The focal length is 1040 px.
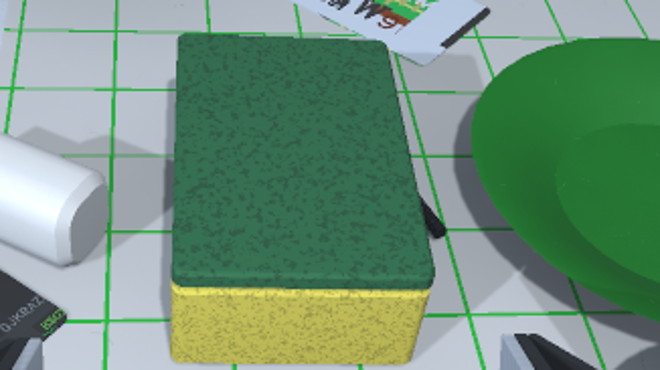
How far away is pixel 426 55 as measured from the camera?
40.9 cm

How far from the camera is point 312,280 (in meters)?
0.267

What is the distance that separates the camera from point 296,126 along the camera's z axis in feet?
1.013

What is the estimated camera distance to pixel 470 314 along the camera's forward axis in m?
0.315

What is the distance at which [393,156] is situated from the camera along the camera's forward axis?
0.304 m

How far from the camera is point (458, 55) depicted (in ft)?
1.356

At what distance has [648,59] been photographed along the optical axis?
1.302ft

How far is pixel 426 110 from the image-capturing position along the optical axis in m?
0.386
